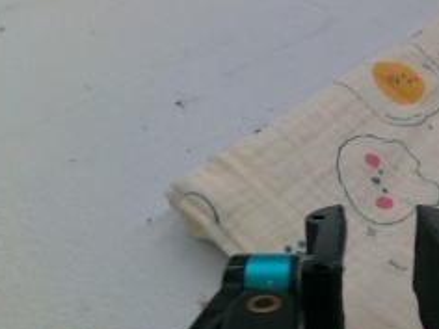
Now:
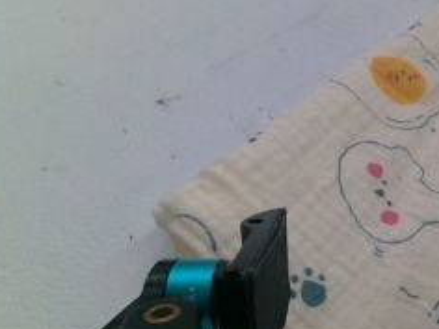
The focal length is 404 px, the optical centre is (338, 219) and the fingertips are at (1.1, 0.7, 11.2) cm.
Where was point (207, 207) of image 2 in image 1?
[211, 185]
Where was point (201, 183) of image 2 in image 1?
[208, 166]
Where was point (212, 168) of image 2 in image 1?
[219, 154]
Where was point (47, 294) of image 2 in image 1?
[73, 267]
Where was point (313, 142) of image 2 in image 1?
[314, 133]
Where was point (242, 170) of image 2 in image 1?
[246, 155]
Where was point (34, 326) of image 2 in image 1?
[61, 294]
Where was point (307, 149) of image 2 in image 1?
[308, 140]
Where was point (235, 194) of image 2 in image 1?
[237, 175]
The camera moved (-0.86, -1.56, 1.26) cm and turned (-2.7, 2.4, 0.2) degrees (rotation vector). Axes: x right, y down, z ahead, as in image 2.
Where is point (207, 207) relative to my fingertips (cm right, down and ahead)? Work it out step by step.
In image 1: (211, 185)
Lens distortion: small
With the camera's turn undone = (211, 185) rotated by (2.7, -2.4, -0.2) degrees = (191, 166)
Disparity in y = 166 - 207 = -41 px
Pixels from centre = 166 - 219 = -53 px
Depth = (focal length * move down - pixels from centre * move ahead) / disparity = (404 * (-1.56) - (-53) * 1.26) / (-41) = (-630.24 - (-66.78)) / (-41) = -563.46 / (-41) = 13.7 cm
Right of the camera = (x - centre x) * depth / focal length = (207 - 338) * 13.7 / 404 = -4.4 cm
Down from the camera = (y - centre y) * depth / focal length = (207 - 219) * 13.7 / 404 = -0.4 cm
Offset = (right, down, depth) - fingertips = (-4.4, -0.4, 13.7) - (1.1, 0.7, 11.2) = (-5.5, -1.1, 2.5) cm
Between the fingers? no
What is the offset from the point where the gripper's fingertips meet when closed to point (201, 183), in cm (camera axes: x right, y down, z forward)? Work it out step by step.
In image 1: (208, 166)
Lens distortion: small
With the camera's turn undone = (208, 166) rotated by (2.7, -2.4, -0.2) degrees = (188, 146)
Disparity in y = 146 - 183 = -37 px
Pixels from centre = 146 - 219 = -73 px
Depth = (focal length * move down - pixels from centre * move ahead) / disparity = (404 * (-1.56) - (-73) * 1.26) / (-37) = (-630.24 - (-91.98)) / (-37) = -538.26 / (-37) = 14.5 cm
Right of the camera = (x - centre x) * depth / focal length = (201 - 338) * 14.5 / 404 = -4.9 cm
Down from the camera = (y - centre y) * depth / focal length = (183 - 219) * 14.5 / 404 = -1.3 cm
Offset = (right, down, depth) - fingertips = (-4.9, -1.3, 14.5) - (1.1, 0.7, 11.2) = (-6.0, -2.0, 3.3) cm
Between the fingers? no
